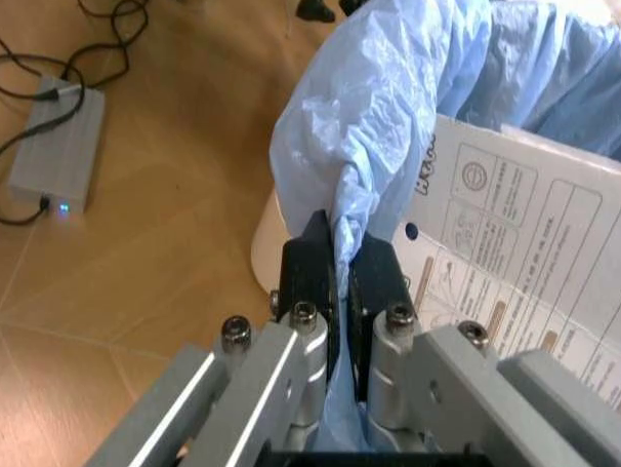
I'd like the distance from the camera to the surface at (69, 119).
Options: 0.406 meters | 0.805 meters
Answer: 0.805 meters
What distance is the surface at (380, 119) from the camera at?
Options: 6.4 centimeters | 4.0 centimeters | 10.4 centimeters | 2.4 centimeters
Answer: 10.4 centimeters
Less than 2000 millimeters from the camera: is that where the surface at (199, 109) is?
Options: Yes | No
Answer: Yes
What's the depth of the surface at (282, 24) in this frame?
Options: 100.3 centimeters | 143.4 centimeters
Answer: 143.4 centimeters
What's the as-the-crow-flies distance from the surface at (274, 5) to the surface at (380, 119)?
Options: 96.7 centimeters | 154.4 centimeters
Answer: 154.4 centimeters
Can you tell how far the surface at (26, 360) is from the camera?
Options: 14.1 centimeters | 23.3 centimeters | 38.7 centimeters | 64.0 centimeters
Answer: 64.0 centimeters
